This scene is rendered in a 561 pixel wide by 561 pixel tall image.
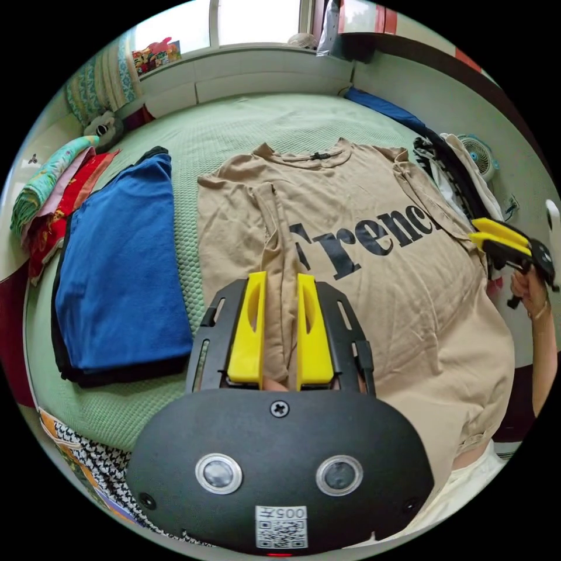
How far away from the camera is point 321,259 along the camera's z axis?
0.502 feet

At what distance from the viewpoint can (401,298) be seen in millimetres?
142

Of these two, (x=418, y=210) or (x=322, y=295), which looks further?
(x=418, y=210)

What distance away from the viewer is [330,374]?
0.209ft

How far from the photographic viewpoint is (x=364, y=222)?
174 millimetres

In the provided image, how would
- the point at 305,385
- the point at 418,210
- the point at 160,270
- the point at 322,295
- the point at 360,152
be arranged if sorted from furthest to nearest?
1. the point at 360,152
2. the point at 418,210
3. the point at 160,270
4. the point at 322,295
5. the point at 305,385

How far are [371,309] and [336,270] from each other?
5.0cm

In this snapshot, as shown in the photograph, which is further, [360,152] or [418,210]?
[360,152]

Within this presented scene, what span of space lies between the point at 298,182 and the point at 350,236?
9.9 cm

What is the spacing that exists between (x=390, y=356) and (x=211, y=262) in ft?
0.629

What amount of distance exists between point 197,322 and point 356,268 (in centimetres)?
15.7

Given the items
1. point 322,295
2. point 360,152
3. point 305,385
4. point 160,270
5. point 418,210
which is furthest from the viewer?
point 360,152

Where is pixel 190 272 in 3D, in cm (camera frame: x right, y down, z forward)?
(-8.9, -1.2, 14.3)

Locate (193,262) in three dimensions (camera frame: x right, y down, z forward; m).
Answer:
(-0.089, -0.022, 0.146)

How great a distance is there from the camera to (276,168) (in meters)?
0.196

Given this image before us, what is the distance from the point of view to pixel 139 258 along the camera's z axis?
117mm

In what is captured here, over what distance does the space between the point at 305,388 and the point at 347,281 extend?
0.108 m

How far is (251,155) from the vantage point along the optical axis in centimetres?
19.4

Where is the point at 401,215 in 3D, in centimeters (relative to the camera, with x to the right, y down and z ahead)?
(16.2, -9.5, 18.1)

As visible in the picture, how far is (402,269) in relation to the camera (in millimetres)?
152

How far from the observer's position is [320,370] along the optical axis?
0.065 m

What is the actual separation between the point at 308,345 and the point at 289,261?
87 mm

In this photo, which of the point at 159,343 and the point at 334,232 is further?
the point at 334,232
